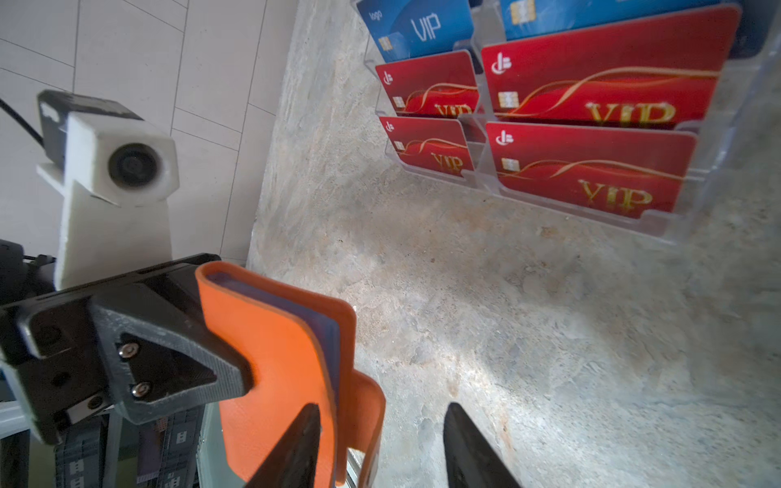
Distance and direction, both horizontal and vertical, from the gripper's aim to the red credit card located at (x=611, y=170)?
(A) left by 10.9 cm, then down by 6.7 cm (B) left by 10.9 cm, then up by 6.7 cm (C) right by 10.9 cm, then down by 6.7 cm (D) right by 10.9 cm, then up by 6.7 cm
(D)
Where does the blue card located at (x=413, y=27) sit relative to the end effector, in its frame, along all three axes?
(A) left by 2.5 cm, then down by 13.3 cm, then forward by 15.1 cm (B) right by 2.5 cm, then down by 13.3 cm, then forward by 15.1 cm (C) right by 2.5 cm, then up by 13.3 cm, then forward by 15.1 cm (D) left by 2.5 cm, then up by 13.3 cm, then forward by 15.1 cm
(C)
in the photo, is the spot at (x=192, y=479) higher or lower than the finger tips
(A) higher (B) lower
(B)
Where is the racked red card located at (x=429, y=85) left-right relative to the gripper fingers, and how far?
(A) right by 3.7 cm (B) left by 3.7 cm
(A)
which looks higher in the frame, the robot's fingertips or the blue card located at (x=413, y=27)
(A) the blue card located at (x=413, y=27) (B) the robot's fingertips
(A)
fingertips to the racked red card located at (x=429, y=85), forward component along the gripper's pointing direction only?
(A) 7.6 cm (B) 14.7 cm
(B)
